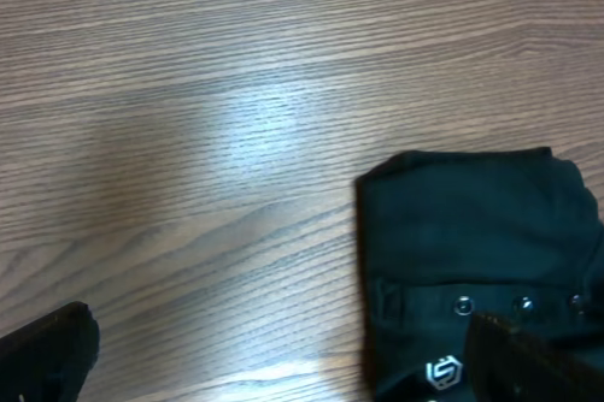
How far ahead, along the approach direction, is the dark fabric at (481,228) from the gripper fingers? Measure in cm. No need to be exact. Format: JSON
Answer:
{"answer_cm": 17}
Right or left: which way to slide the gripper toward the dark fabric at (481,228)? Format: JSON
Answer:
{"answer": "right"}
